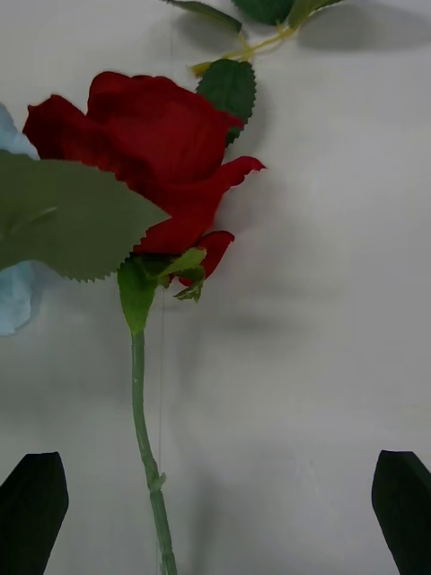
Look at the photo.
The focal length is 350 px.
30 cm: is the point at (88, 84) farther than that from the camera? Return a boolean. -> False
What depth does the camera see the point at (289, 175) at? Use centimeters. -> Approximately 16.5 cm.
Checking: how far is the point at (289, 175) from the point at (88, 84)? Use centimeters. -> Roughly 13.1 cm.
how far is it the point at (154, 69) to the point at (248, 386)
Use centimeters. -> roughly 17.3 cm
